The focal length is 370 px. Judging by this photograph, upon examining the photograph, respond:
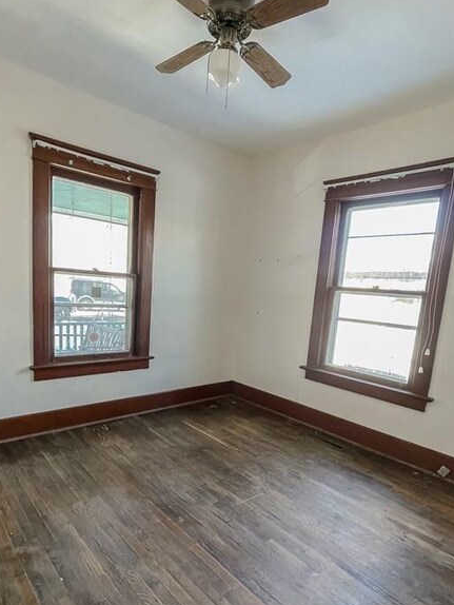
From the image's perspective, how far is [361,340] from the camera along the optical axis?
3402mm

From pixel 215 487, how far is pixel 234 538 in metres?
0.50

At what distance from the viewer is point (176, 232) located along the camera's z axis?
3845 millimetres

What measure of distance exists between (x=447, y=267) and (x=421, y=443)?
4.51 ft

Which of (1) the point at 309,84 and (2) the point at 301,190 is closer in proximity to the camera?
(1) the point at 309,84

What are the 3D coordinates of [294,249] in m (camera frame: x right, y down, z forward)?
(0.69, -0.51, 3.94)

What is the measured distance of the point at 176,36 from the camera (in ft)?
7.84

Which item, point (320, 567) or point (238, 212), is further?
point (238, 212)

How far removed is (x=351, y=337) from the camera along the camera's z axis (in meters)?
3.48

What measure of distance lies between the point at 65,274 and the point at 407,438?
10.3 ft

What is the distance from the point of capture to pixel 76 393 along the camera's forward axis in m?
3.17

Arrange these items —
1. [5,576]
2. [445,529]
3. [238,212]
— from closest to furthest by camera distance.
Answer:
[5,576] < [445,529] < [238,212]

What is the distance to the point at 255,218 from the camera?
4371 millimetres

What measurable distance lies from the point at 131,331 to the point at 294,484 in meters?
2.07

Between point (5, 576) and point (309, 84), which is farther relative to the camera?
point (309, 84)

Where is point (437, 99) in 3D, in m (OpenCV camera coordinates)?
(1.52, -1.43, 2.96)

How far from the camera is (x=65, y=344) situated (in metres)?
3.17

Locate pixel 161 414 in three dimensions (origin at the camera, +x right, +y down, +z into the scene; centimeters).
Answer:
(-68, 118, 363)

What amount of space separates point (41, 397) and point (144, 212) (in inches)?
75.2

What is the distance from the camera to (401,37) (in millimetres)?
2308

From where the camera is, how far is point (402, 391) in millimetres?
3003

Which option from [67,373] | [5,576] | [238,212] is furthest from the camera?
[238,212]

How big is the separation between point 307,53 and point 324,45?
0.11 meters
